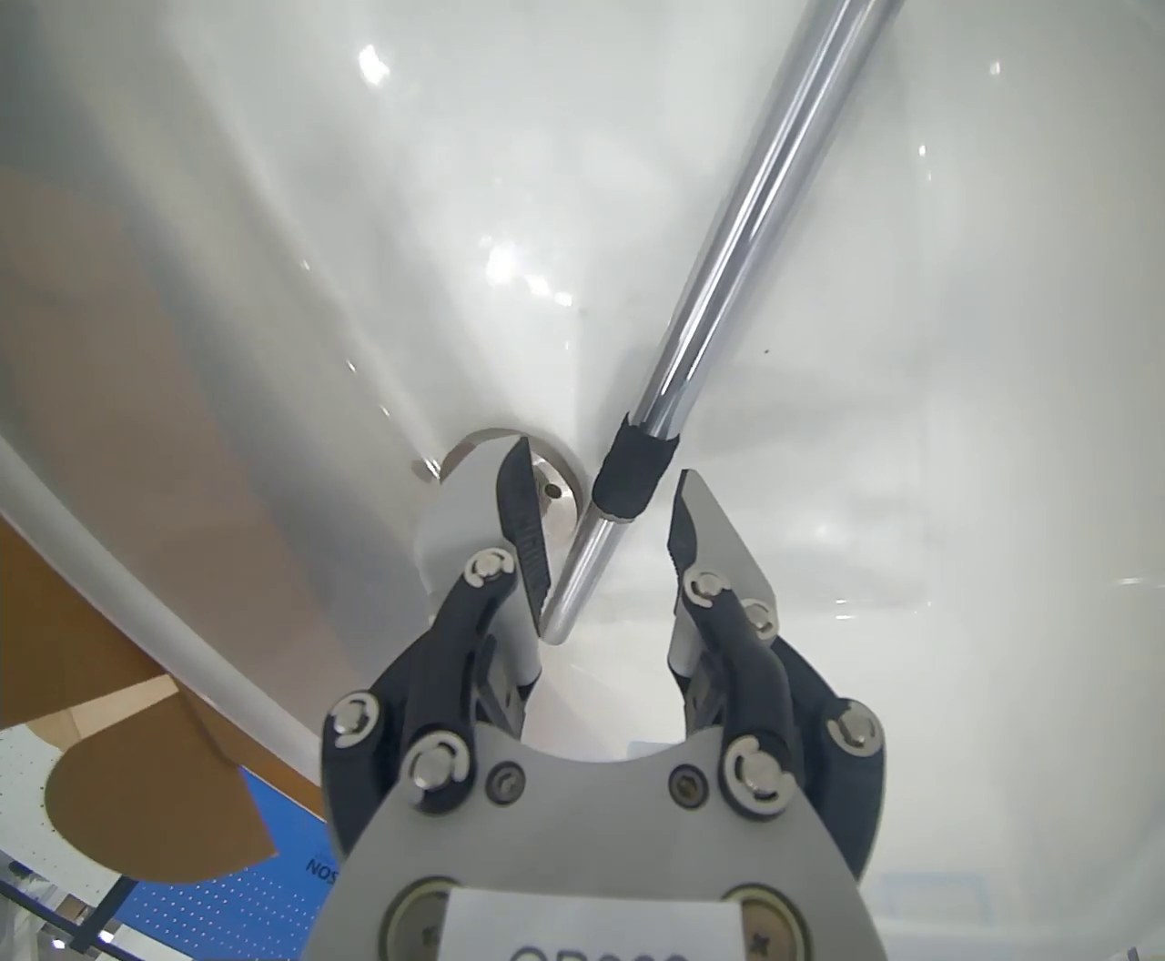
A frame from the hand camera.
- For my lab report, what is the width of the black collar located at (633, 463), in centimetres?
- 1.9 centimetres
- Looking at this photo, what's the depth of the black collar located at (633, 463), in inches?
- 5.3 inches
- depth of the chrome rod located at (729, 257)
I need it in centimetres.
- 10.4 centimetres
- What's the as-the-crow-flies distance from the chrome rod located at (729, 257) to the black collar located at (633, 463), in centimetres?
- 6.0 centimetres
